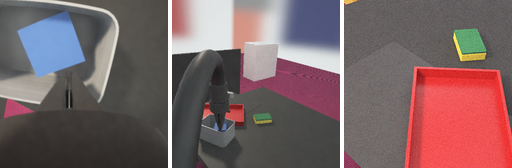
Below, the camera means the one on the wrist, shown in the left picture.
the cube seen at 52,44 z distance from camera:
5.3 inches
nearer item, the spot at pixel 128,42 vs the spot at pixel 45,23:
the spot at pixel 45,23
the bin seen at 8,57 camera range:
7.3 inches
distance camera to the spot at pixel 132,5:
7.1 inches
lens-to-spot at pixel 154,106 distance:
10.7 inches
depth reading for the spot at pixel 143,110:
10.7 inches
